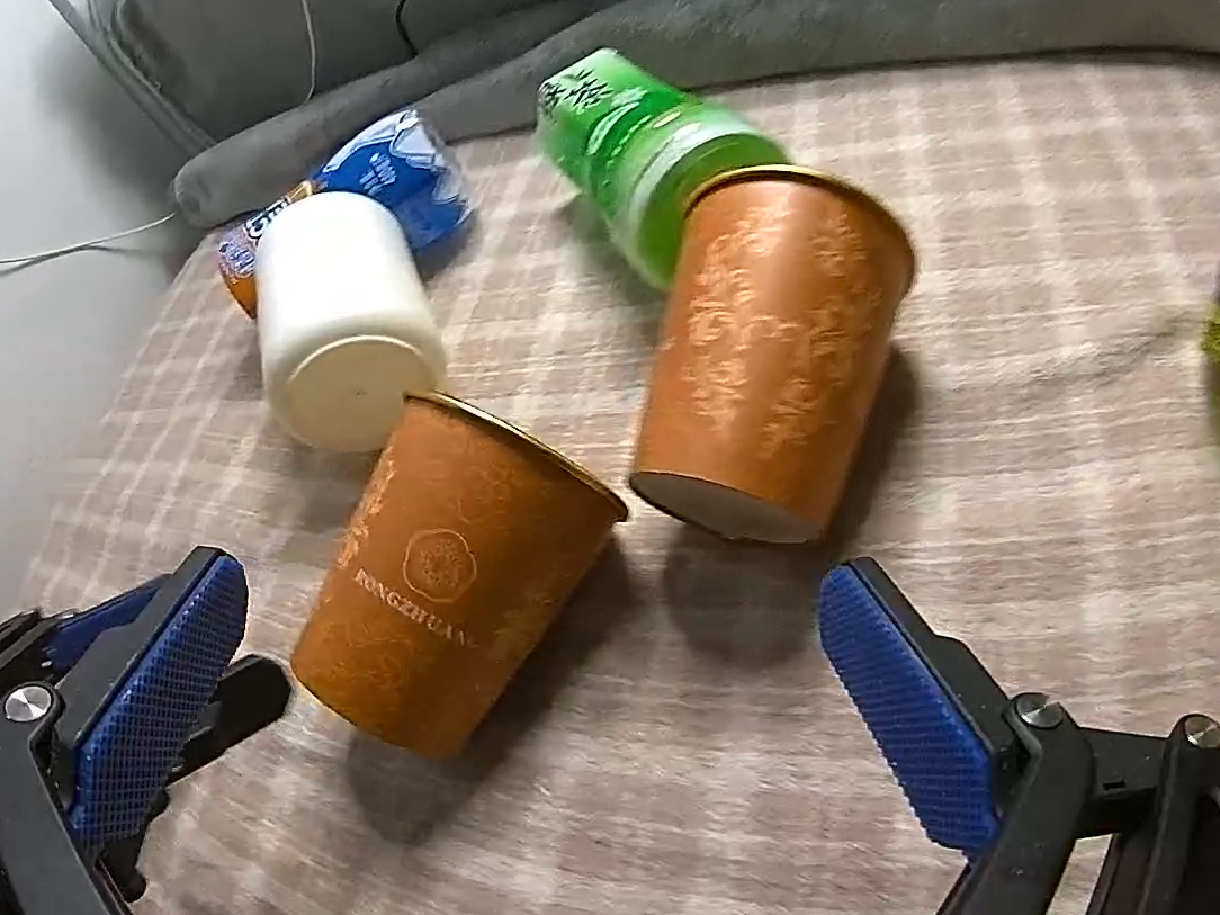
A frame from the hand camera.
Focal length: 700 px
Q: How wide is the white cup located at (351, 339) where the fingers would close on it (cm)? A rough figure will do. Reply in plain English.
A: From the image, the width of the white cup located at (351, 339) is estimated at 6 cm.
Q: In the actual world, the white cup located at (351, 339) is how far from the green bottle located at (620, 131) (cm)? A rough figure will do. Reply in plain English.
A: The distance separating the white cup located at (351, 339) and the green bottle located at (620, 131) is roughly 11 cm.
